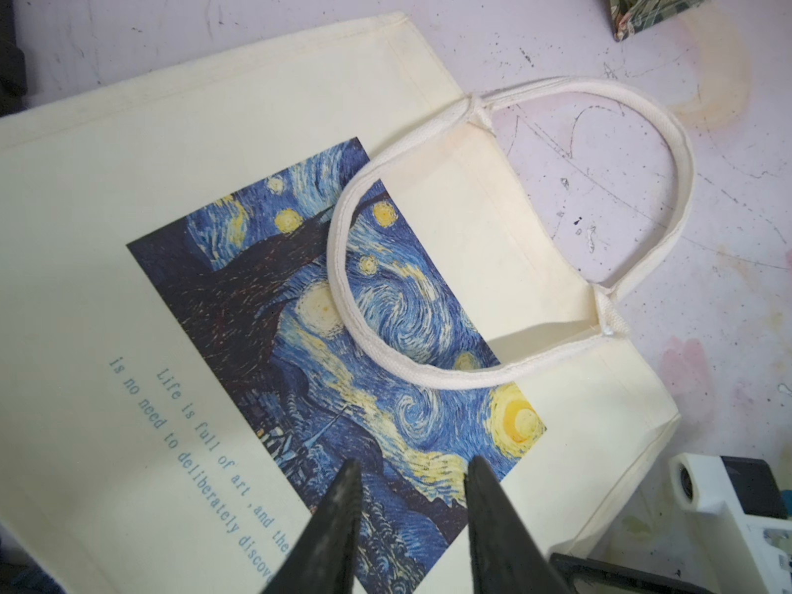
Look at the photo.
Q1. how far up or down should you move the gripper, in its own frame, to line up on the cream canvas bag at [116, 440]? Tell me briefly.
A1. You'd move 4.2 cm down.

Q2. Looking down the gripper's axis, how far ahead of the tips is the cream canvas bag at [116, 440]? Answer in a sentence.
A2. Only counting the approach direction, the cream canvas bag at [116, 440] is forward of the fingertip plane by 4.7 cm.

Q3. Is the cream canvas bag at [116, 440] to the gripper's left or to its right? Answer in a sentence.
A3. To bring the tool in line with the cream canvas bag at [116, 440], nudge it left.

